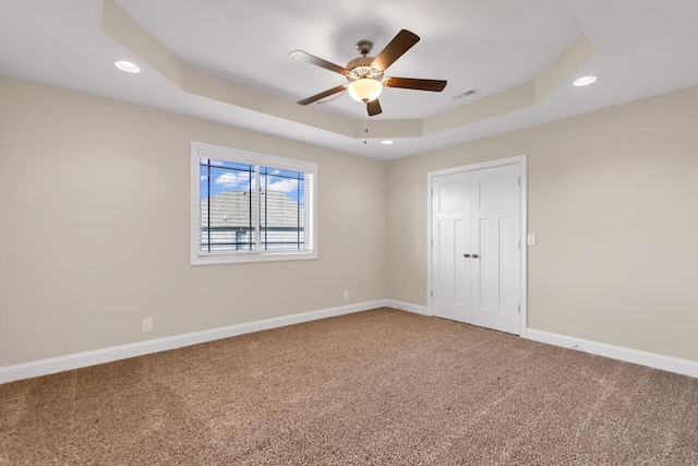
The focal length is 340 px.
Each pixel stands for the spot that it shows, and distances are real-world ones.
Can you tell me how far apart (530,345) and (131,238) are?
4.28 metres

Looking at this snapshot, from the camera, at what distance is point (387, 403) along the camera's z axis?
2.43 metres

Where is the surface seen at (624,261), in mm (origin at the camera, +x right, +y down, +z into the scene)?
(2660, 274, 3293)

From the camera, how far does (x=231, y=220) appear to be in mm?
4098

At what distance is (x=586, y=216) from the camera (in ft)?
11.6

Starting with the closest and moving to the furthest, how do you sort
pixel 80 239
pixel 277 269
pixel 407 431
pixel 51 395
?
pixel 407 431
pixel 51 395
pixel 80 239
pixel 277 269

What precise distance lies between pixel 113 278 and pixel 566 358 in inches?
174

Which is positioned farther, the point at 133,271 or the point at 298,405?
the point at 133,271

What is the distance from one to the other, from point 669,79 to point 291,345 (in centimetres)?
420

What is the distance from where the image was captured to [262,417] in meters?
2.24

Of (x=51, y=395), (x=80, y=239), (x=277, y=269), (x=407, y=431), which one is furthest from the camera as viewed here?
(x=277, y=269)

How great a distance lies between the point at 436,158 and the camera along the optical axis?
16.4ft

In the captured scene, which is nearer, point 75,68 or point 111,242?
point 75,68

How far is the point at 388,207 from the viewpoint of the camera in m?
5.73

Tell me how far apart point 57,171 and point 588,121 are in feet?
16.7

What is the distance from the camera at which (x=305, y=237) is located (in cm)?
486

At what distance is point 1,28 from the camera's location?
217cm

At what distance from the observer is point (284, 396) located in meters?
2.53

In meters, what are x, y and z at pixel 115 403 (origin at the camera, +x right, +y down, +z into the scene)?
(-1.65, 1.20, 2.40)

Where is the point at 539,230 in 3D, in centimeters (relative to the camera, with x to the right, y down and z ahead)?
(218, -2, 391)

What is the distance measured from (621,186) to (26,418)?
5.12 metres

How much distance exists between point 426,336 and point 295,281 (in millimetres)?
1844
